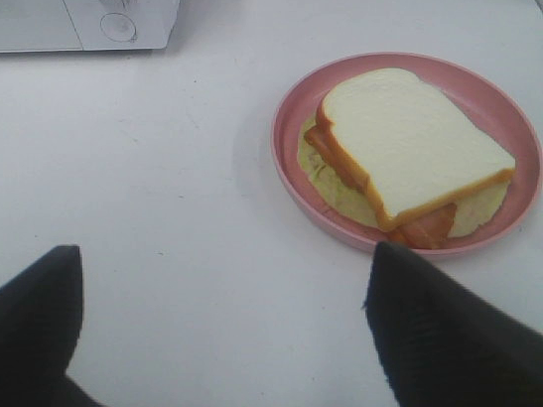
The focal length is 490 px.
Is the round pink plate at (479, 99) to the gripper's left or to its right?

right

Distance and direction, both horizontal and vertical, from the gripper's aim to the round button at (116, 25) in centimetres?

left: 10.2 centimetres, up: 1.2 centimetres

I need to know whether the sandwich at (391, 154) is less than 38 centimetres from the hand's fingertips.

yes

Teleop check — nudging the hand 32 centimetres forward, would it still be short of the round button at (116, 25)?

yes

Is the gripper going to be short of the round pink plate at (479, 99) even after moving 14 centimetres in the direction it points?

yes

